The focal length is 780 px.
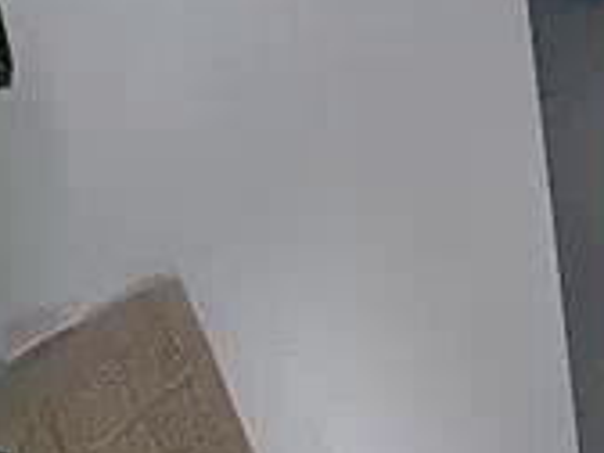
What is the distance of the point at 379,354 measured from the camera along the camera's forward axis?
1.195 ft

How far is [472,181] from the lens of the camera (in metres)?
0.401

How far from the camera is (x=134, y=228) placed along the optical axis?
0.907ft

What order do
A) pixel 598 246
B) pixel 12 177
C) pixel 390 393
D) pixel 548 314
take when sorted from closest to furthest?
pixel 12 177 → pixel 390 393 → pixel 548 314 → pixel 598 246

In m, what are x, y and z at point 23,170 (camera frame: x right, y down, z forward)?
(-0.088, -0.018, 0.250)

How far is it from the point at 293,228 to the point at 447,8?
0.460 feet

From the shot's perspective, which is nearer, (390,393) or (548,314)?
(390,393)

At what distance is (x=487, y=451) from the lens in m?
0.426

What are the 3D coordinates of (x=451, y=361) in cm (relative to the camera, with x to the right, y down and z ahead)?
(7.7, 7.0, 40.0)

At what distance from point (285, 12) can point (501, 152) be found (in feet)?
0.517

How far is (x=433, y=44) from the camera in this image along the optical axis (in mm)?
374

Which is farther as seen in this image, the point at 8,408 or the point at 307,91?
the point at 307,91

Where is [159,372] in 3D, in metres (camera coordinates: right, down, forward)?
(-0.052, 0.054, 0.287)

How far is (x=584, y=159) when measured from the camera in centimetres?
198.9

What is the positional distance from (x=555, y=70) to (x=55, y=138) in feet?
5.885

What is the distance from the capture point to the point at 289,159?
0.321m

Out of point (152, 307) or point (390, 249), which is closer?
point (152, 307)

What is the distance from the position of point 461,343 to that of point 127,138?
216 mm

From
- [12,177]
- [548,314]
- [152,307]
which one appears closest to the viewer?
[12,177]

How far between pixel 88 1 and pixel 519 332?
296mm

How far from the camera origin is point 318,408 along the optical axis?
340 millimetres

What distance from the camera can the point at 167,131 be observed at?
28.3 centimetres

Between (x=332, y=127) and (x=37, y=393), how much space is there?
161mm
